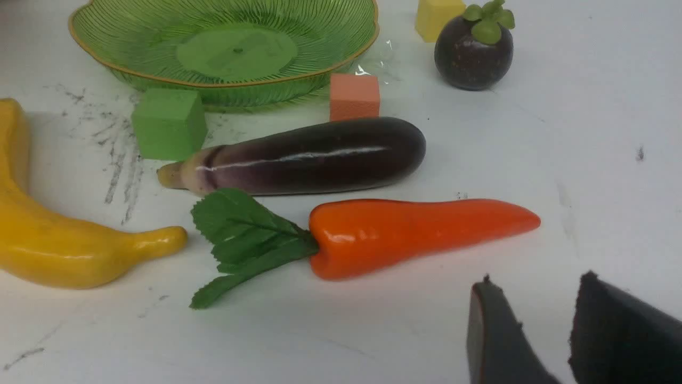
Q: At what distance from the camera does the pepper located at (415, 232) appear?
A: Approximately 10.1 in.
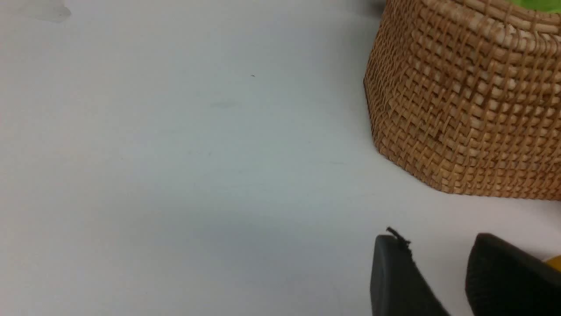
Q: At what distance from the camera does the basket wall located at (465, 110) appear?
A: Approximately 9.7 in.
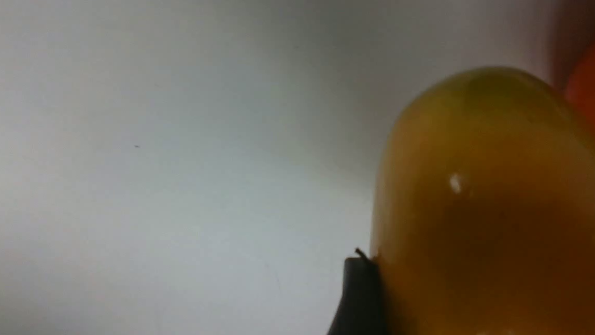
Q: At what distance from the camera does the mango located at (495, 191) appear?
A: Approximately 3.5 in.
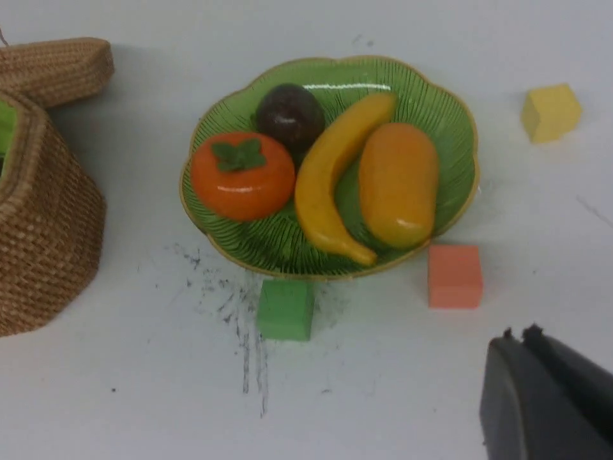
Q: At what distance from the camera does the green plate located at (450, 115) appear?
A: Approximately 19.9 in.
